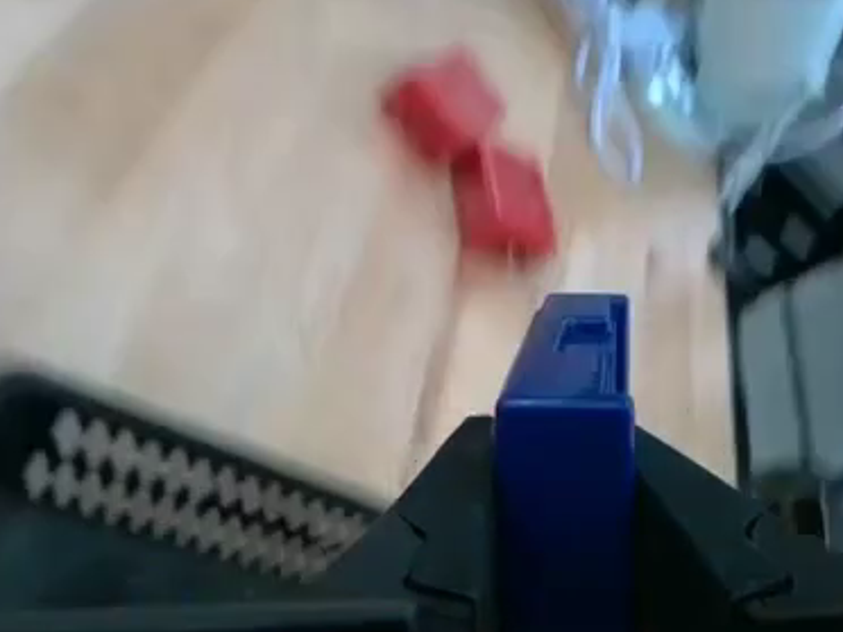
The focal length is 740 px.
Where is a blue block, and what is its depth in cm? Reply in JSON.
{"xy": [565, 476], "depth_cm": 8.3}
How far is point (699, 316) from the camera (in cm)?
51.1
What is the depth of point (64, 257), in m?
0.238
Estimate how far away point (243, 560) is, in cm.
22.9
